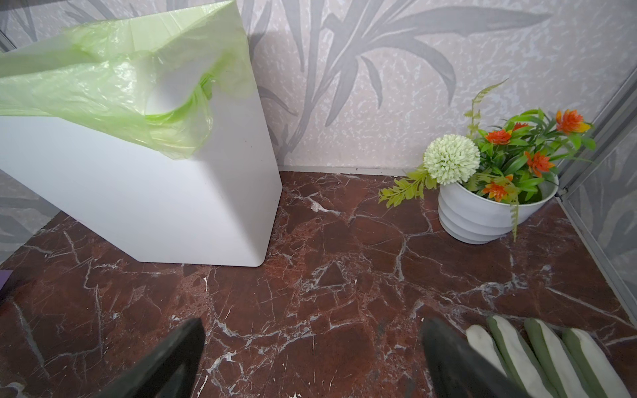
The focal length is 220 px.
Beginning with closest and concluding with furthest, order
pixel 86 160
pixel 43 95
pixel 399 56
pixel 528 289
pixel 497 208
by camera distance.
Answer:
pixel 43 95
pixel 86 160
pixel 497 208
pixel 528 289
pixel 399 56

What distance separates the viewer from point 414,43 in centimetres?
36.8

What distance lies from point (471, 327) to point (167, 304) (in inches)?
17.93

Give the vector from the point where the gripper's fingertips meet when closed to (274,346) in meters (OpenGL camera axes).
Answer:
(-0.050, -0.144, -0.225)

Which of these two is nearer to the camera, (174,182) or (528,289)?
(174,182)

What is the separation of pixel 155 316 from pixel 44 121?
0.302 meters

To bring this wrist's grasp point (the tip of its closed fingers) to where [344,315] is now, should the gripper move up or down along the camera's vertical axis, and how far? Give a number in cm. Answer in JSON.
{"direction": "down", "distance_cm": 10.9}

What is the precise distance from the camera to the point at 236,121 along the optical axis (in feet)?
0.951

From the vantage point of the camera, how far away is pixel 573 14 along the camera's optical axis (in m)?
0.305

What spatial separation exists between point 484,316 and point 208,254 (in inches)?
16.43

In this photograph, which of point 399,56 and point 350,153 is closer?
point 399,56

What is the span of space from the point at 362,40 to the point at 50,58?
467 mm

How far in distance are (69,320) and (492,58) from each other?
819 millimetres

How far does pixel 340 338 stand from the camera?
1.030 feet

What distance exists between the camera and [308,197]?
1.618ft

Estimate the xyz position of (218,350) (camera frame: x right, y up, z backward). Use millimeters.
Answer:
(-133, -204, -325)

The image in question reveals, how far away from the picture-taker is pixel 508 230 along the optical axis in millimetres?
325

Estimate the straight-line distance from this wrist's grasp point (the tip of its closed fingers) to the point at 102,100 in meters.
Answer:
0.211

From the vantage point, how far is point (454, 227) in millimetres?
365

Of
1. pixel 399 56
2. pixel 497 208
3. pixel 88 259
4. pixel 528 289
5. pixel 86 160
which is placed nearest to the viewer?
pixel 86 160

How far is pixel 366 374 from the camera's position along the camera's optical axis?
28.5 cm

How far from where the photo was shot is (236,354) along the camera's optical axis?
0.319 metres

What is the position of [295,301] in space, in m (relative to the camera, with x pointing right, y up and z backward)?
(-0.023, -0.150, -0.354)

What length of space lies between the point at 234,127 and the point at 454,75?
0.379 meters

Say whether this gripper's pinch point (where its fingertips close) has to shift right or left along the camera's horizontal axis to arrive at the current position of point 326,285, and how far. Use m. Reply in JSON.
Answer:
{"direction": "right", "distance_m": 0.028}

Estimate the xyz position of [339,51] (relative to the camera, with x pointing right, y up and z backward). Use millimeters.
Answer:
(53, 249, -400)

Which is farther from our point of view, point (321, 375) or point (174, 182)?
point (321, 375)
